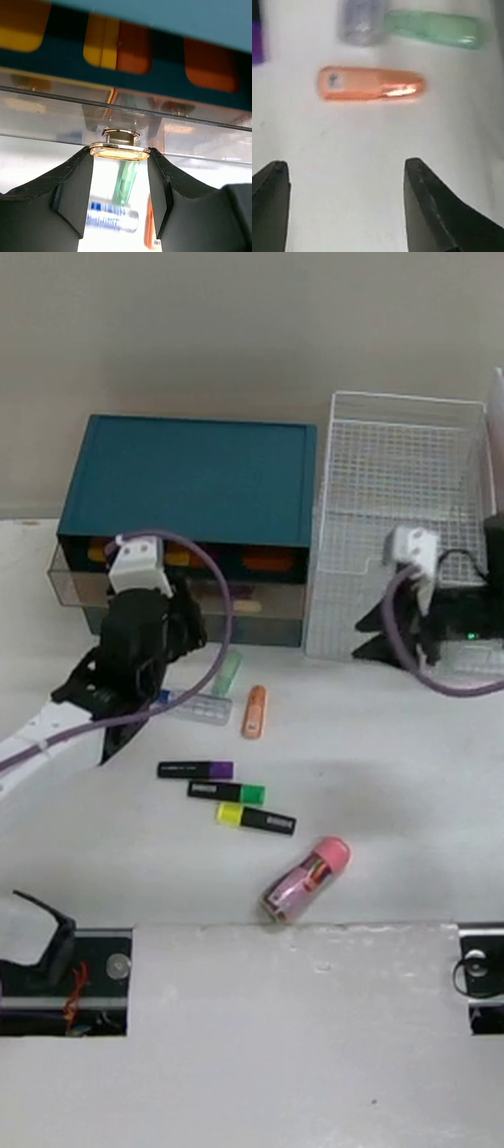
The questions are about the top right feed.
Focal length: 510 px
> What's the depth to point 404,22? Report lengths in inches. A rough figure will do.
17 in
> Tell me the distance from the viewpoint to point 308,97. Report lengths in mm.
406 mm
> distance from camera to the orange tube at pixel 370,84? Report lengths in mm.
401 mm
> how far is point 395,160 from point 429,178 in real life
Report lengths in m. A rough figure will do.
0.27 m
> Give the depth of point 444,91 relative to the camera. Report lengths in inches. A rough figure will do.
16 in
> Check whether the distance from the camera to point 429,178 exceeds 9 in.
nope
